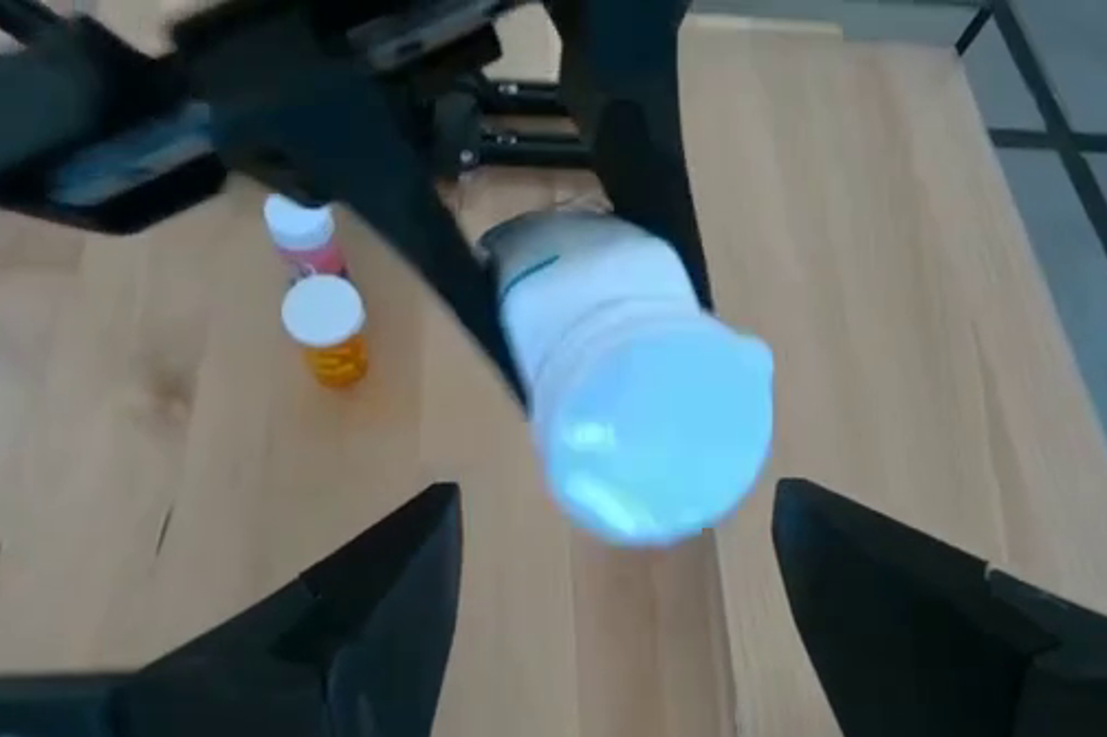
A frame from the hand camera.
[INFO] shallower of the white cap seen at 324,309 and the white bottle seen at 645,381: the white bottle
[INFO] the white bottle seen at 645,381 length: 6 cm
[INFO] the white bottle seen at 645,381 grip opening: 4 cm
